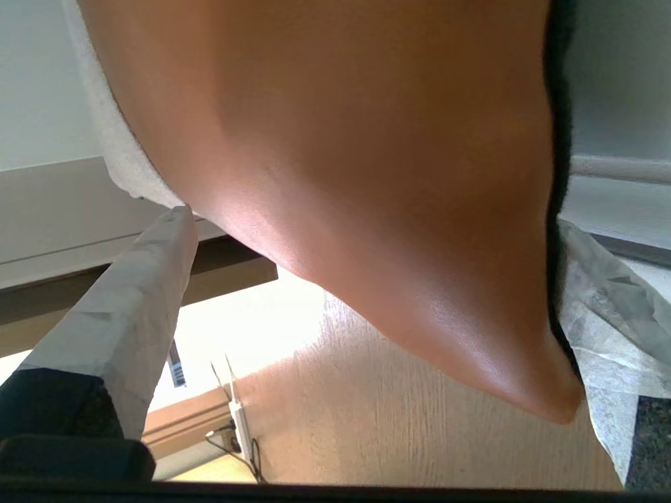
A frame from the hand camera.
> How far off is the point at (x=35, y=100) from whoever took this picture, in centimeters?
37.9 centimeters from the camera.
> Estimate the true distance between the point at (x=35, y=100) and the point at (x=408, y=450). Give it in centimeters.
About 48.2 centimeters.
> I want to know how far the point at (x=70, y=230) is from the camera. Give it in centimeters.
I'd say 43.6 centimeters.
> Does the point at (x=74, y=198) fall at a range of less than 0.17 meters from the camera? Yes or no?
no
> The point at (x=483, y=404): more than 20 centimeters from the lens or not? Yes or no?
yes
